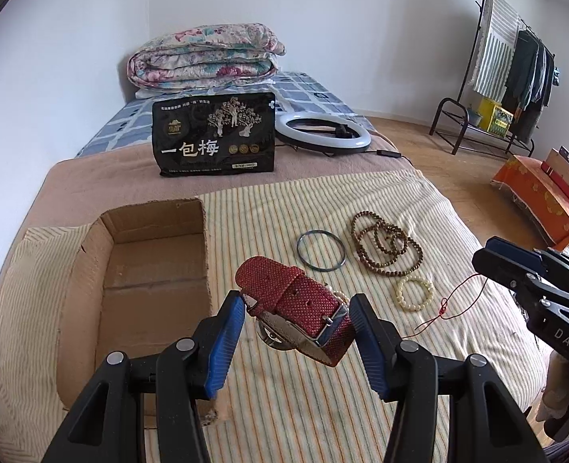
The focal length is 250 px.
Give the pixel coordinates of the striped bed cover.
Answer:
[314, 403]

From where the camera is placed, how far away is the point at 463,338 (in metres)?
0.246

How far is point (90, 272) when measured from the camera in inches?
9.64

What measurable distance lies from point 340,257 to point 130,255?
29.9 cm

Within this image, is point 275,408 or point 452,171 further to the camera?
point 452,171

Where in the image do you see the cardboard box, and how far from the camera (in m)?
[154,271], 0.290 m

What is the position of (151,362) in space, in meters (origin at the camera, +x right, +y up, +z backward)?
(-0.048, -0.046, -0.070)

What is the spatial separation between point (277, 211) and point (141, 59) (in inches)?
41.45

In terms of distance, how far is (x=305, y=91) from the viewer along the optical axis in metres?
1.035

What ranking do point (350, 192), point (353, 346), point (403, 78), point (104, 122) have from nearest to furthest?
point (353, 346) < point (350, 192) < point (104, 122) < point (403, 78)

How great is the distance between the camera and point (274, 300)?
0.329 ft

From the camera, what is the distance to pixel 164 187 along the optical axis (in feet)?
1.388

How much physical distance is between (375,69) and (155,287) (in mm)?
1944

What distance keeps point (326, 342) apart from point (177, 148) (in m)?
0.438

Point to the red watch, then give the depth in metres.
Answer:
(296, 303), 0.100 metres

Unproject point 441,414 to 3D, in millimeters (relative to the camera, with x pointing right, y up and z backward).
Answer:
(178, -211, -180)

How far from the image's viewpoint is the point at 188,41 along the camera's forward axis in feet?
2.567

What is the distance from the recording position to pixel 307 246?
1.128ft

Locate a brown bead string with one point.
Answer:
(386,243)

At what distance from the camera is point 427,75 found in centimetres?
149.2

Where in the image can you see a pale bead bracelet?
(415, 293)

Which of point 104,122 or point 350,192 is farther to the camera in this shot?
point 104,122

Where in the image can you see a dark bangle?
(321,249)
